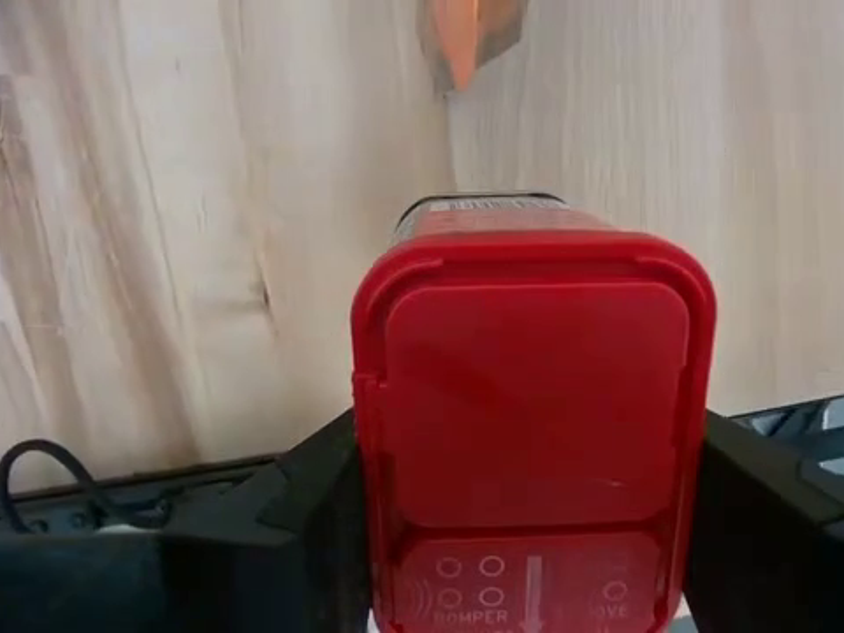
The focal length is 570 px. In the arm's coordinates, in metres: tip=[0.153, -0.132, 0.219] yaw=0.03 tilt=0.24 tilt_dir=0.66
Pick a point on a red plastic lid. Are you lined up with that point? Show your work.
Red plastic lid: pixel (535, 333)
Spot straight below the gripper: (521, 415)
Gap right in the picture ~ -0.008 m (as if seen from straight overhead; perspective puts the point's pixel right of the landing spot)
Gap up in the picture ~ 0.025 m
Picture right, in the arm's axes = (cos(yaw), sin(yaw)) = (cos(0.03), sin(0.03)) = (1.000, 0.030)
Picture up, in the arm's axes = (-sin(yaw), cos(yaw)) = (-0.030, 1.000)
Move = gap right * picture right + gap up * picture up = -0.008 * (1.000, 0.030) + 0.025 * (-0.030, 1.000) = (-0.009, 0.025) m
Target = tip + move = (0.153, -0.132) + (-0.009, 0.025) = (0.144, -0.107) m
Length of the move = sqrt((-0.009)**2 + 0.025**2) = 0.027 m
Lined up (within 0.02 m)? 0.027 >= 0.02, so no
